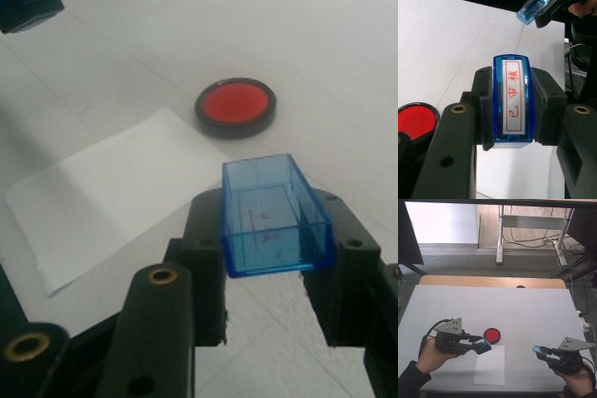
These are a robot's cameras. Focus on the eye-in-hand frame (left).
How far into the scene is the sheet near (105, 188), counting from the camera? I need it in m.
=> 0.274 meters
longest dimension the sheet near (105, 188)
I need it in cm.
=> 15.0 centimeters
